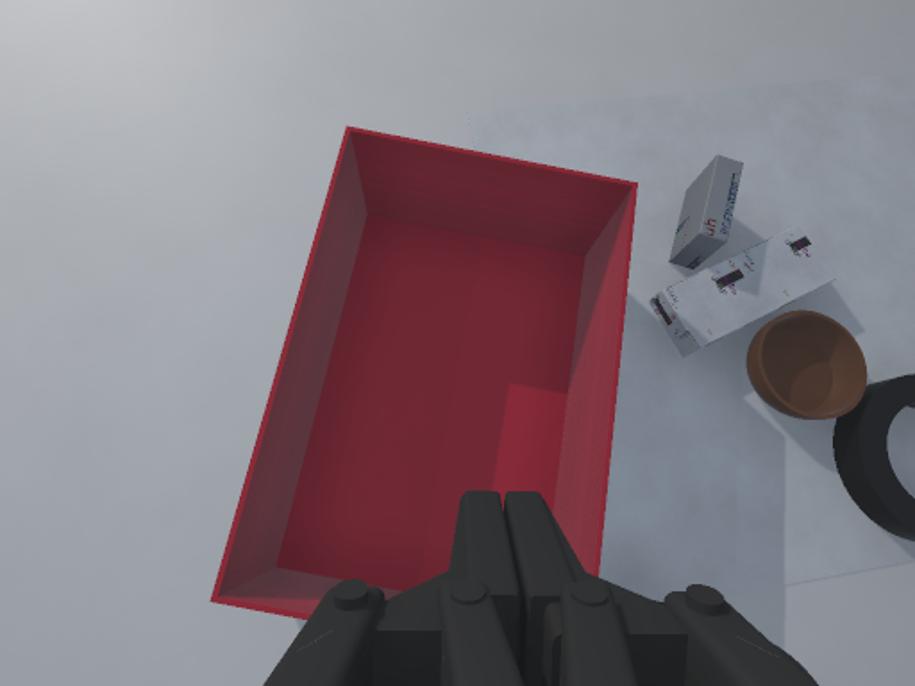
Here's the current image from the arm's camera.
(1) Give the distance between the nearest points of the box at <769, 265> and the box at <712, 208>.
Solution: 0.007 m
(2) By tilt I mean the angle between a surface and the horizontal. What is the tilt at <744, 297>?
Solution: 0°
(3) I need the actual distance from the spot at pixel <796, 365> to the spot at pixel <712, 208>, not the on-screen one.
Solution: 0.133 m
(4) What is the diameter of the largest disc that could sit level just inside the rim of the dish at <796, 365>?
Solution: 0.072 m
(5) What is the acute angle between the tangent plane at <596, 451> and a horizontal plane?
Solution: 90°
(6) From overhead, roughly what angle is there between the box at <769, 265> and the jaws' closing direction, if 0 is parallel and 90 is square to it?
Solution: 27°
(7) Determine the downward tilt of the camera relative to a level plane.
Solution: 74°
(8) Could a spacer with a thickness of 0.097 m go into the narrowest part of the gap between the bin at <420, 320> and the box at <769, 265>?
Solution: no
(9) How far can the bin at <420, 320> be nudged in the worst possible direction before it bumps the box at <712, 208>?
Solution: 0.063 m
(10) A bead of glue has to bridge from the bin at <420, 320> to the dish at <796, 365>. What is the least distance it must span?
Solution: 0.119 m
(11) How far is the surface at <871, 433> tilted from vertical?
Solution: 90°
